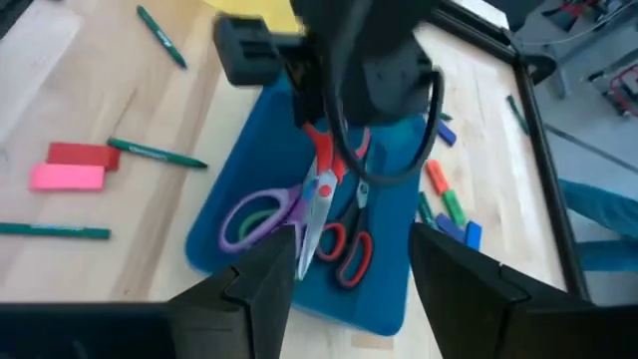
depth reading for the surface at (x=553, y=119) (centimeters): 248.5
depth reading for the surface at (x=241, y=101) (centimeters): 36.7
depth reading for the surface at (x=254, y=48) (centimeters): 20.0
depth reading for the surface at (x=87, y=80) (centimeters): 30.5
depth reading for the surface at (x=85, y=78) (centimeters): 30.5
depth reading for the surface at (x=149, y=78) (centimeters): 33.2
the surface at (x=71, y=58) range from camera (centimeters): 30.7
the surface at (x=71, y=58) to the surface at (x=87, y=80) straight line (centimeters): 2.7
